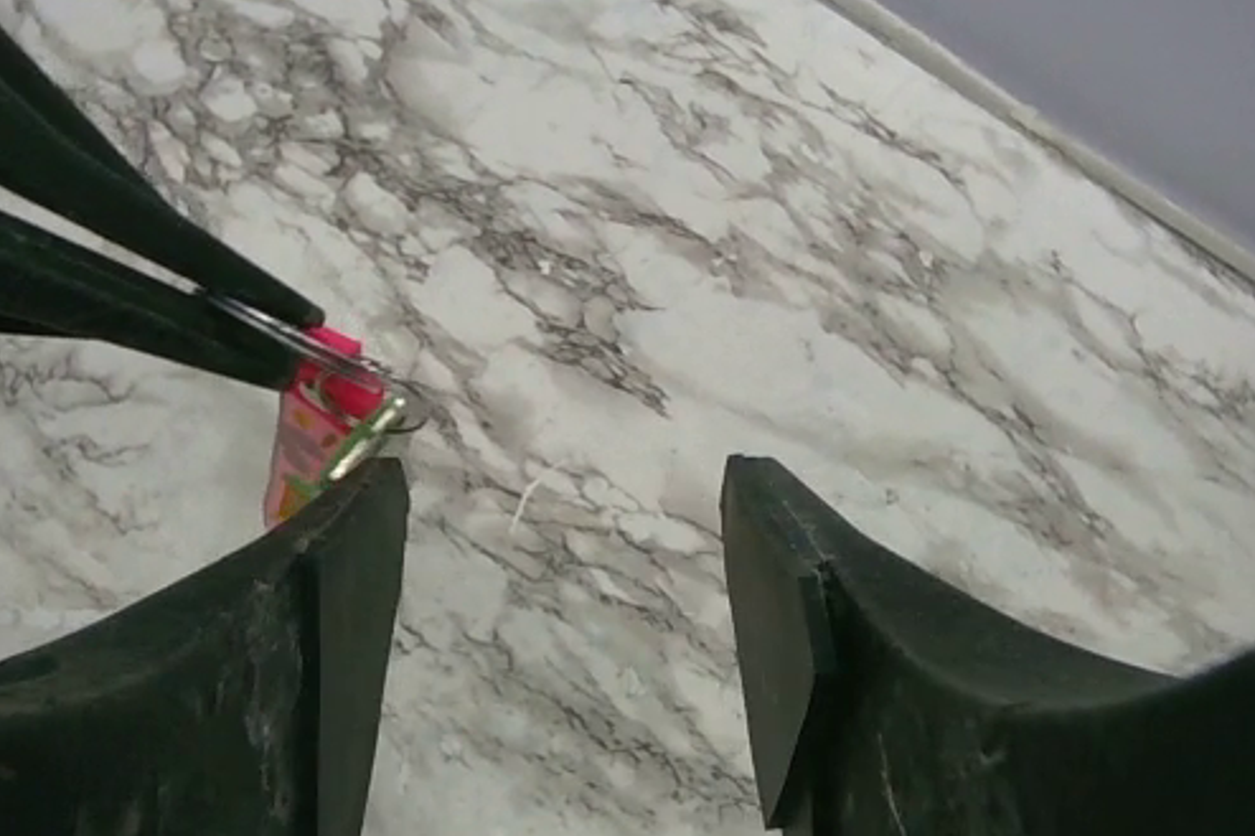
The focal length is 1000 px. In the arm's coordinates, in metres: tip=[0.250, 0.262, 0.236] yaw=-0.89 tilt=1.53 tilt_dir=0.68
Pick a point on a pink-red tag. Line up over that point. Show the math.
Pink-red tag: pixel (318, 410)
Spot straight below the gripper: (445, 820)
Error right in the image ~ -0.038 m
Error up in the image ~ 0.013 m
Image right, in the arm's axes = (cos(yaw), sin(yaw)) = (cos(-0.89), sin(-0.89)) = (0.629, -0.777)
Image up, in the arm's axes = (-sin(yaw), cos(yaw)) = (0.777, 0.629)
Move = error right * image right + error up * image up = -0.038 * (0.629, -0.777) + 0.013 * (0.777, 0.629) = (-0.014, 0.038) m
Goal = tip + move = (0.250, 0.262) + (-0.014, 0.038) = (0.236, 0.300) m
Length of the move = sqrt((-0.014)**2 + 0.038**2) = 0.040 m
Already lined up (within 0.02 m)? 0.040 >= 0.02, so no
